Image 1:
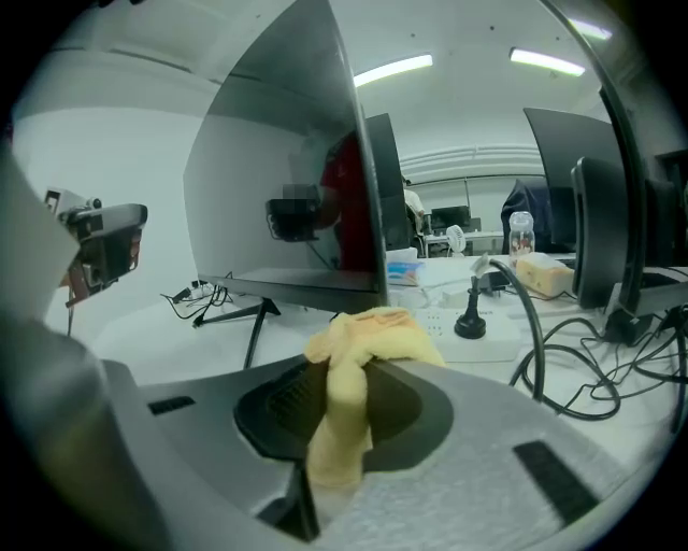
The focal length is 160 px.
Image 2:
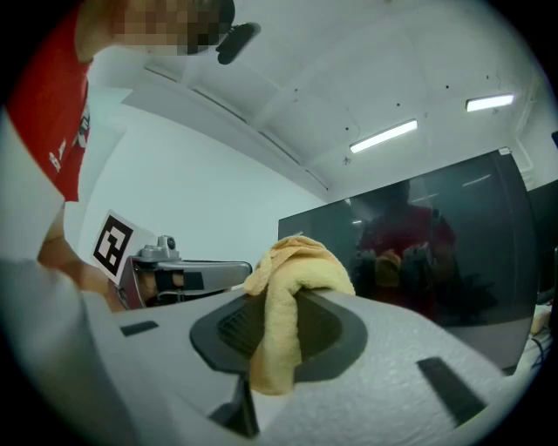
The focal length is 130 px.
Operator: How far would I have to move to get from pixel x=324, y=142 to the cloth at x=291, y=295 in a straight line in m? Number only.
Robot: 3.21
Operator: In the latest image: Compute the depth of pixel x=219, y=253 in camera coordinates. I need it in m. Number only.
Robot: 1.31
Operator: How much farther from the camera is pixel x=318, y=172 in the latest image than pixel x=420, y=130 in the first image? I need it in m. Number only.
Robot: 1.28
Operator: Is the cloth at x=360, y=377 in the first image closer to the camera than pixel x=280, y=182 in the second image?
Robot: yes
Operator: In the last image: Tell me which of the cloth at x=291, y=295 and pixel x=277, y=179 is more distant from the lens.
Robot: pixel x=277, y=179
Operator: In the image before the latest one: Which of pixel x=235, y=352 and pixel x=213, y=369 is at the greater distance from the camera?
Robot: pixel x=235, y=352
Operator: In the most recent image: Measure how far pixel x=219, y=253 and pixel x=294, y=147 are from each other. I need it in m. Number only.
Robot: 2.77
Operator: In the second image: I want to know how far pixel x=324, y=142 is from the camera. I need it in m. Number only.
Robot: 2.58
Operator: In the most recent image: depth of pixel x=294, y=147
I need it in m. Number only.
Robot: 2.87
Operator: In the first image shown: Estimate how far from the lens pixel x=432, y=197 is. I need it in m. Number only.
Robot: 2.79
